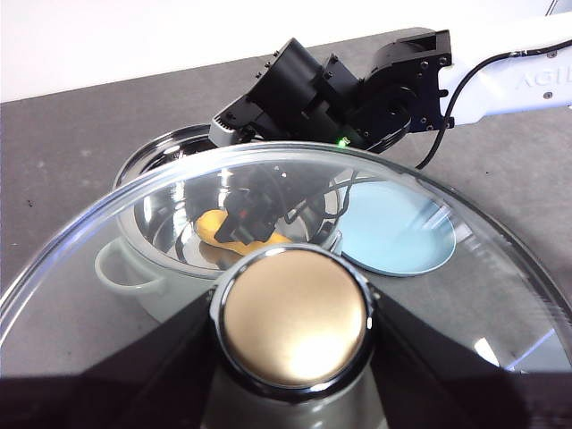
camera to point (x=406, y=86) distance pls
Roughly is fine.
329 millimeters
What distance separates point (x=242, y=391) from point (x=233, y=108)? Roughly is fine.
304 millimeters
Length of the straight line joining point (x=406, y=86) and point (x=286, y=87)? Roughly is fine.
97 millimeters
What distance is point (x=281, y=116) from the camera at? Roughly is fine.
353 millimeters
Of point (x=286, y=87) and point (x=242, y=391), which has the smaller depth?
point (x=242, y=391)
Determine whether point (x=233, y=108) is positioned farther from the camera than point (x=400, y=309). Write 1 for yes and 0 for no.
1
